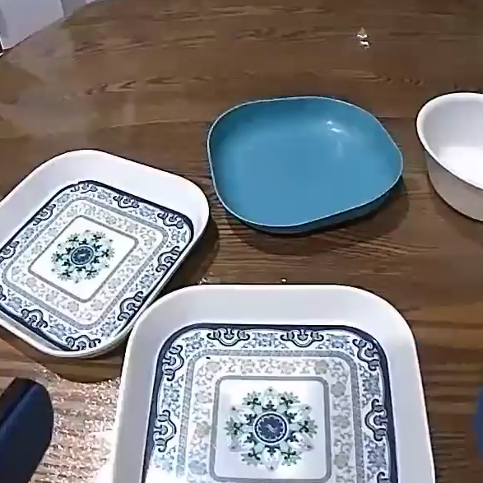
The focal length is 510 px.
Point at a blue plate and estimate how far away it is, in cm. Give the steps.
Position in the image: (305, 163)
Edges: (210, 172), (401, 156)
Span in pixels = √((401 - 210)² + (172 - 156)²) = 192 px
Actual span ≈ 13.5 cm
Depth = focal length · actual span / span in pixels = 510 · 13.5 / 192 = 35.9 cm
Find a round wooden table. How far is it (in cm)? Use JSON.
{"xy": [120, 64], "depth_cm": 49.0}
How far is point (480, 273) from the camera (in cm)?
30.6
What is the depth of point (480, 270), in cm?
30.8
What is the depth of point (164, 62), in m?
0.487
